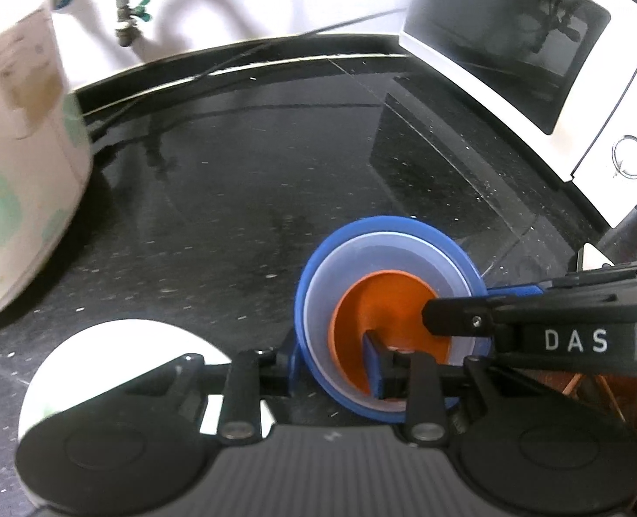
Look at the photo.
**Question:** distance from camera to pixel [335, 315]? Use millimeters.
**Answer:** Around 142 mm

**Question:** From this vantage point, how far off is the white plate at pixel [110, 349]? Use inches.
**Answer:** Around 7 in

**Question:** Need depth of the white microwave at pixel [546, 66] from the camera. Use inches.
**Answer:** Around 10 in

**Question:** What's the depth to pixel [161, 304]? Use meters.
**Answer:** Around 0.21 m

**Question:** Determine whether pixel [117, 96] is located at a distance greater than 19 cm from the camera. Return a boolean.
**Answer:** True

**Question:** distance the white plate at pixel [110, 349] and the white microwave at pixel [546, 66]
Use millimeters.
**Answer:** Around 497 mm

